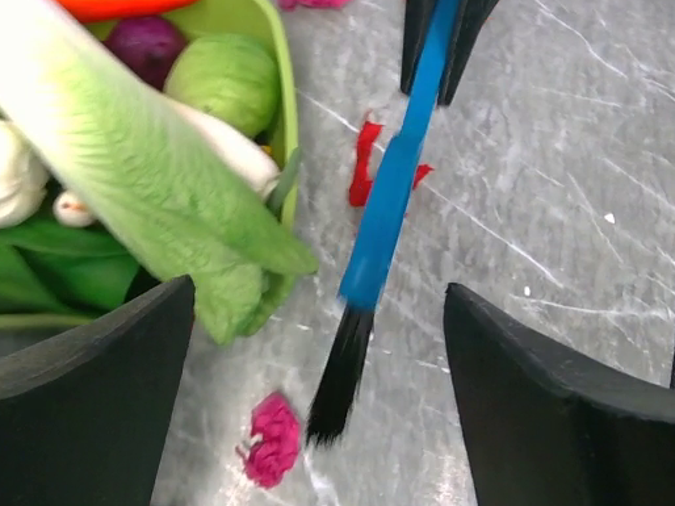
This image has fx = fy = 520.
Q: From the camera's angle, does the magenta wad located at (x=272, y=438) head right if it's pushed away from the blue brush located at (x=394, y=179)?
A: no
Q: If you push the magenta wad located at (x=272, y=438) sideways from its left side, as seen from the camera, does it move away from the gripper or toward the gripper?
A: toward the gripper
